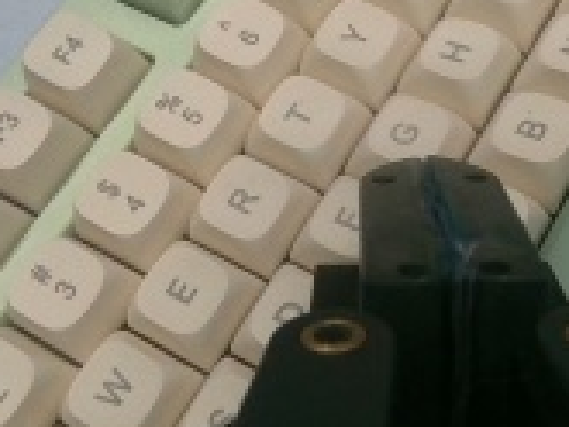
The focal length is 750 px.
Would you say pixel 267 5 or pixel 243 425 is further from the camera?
pixel 267 5

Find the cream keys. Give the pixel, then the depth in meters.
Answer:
(222,118), 0.137 meters

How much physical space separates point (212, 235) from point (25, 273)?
3.1cm

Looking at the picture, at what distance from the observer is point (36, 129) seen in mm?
143

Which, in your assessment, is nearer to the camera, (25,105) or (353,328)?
(353,328)

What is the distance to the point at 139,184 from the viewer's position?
0.134 meters

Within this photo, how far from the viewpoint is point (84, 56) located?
0.485 feet

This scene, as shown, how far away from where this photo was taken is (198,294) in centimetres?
12.5

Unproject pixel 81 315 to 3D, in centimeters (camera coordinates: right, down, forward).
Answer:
(-3.2, 1.7, 12.6)

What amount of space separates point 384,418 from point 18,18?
18.4 centimetres

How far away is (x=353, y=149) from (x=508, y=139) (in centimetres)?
2.8

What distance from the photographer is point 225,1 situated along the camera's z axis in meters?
0.147

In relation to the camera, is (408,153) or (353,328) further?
(408,153)

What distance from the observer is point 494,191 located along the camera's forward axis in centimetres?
10.0

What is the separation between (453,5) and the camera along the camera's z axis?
140 mm

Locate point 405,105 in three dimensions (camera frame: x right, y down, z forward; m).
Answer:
(0.021, -0.019, 0.131)

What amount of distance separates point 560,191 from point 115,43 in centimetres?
8.6

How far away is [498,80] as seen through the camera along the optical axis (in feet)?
0.434
